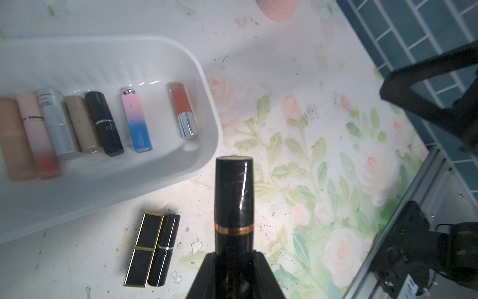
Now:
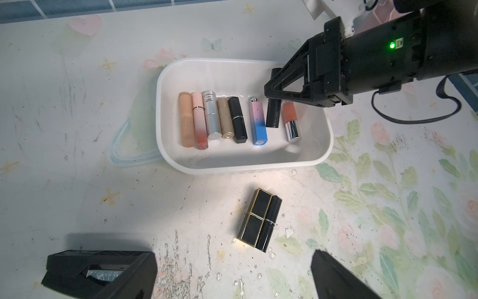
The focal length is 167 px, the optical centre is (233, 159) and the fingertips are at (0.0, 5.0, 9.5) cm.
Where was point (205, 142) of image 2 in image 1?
[53, 168]
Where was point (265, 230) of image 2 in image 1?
[158, 261]
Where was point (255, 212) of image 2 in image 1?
[142, 245]
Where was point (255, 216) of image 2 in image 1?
[142, 249]
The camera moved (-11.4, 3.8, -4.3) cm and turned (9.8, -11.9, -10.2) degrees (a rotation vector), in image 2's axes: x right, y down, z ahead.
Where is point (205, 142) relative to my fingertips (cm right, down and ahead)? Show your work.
Match in image 1: (53, 168)
Lens distortion: small
Without the rotation = (53, 168) rotated by (-9.8, 11.9, 10.2) degrees = (113, 169)
Parallax in x = 113 - 205 = -92 px
Pixels from centre = 113 - 233 = -120 px
Depth = (focal length · move right - pixels from centre · move ahead) / parallax = (167 · (-11.4) - (-120) · (-4.3)) / (-92) = (-1903.8 - 516) / (-92) = -2419.8 / (-92) = 26.3 cm
Right of the camera = (x - centre x) · depth / focal length = (205 - 233) · 26.3 / 167 = -4.4 cm
Down from the camera = (y - centre y) · depth / focal length = (142 - 159) · 26.3 / 167 = -2.7 cm
Offset = (right, down, depth) - fingertips = (-4.4, -2.7, 26.3) - (0.0, 5.0, 9.5) = (-4.4, -7.7, 16.8) cm
Between the fingers? no
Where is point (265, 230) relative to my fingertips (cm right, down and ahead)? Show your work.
Match in image 1: (158, 261)
Lens distortion: small
Without the rotation = (158, 261) rotated by (-9.8, 11.9, 10.2) degrees = (171, 281)
Parallax in x = 171 - 265 = -94 px
Pixels from centre = 171 - 233 = -62 px
Depth = (focal length · move right - pixels from centre · move ahead) / parallax = (167 · (-11.4) - (-62) · (-4.3)) / (-94) = (-1903.8 - 266.6) / (-94) = -2170.4 / (-94) = 23.1 cm
Right of the camera ≈ 4.4 cm
Down from the camera ≈ 9.1 cm
Offset = (right, down, depth) - fingertips = (4.4, 9.1, 23.1) - (0.0, 5.0, 9.5) = (4.4, 4.1, 13.6) cm
Between the fingers? no
